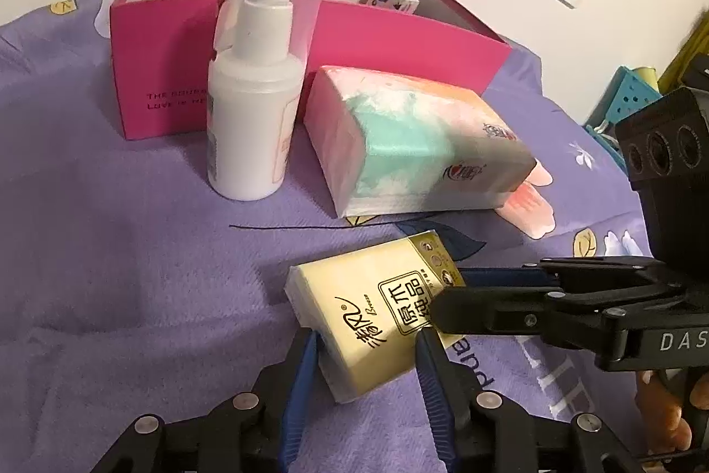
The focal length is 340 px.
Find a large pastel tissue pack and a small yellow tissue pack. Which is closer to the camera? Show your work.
Large pastel tissue pack: at (421, 154), depth ≈ 15.8 cm
Small yellow tissue pack: at (366, 303), depth ≈ 12.7 cm
Depths: 12.7 < 15.8
Closer to the camera: small yellow tissue pack
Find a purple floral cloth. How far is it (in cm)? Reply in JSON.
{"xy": [90, 248], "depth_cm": 12.7}
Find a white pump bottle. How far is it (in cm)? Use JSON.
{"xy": [250, 126], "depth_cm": 13.7}
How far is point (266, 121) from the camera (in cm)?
13.9
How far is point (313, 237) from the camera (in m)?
0.172
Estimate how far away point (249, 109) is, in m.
0.131
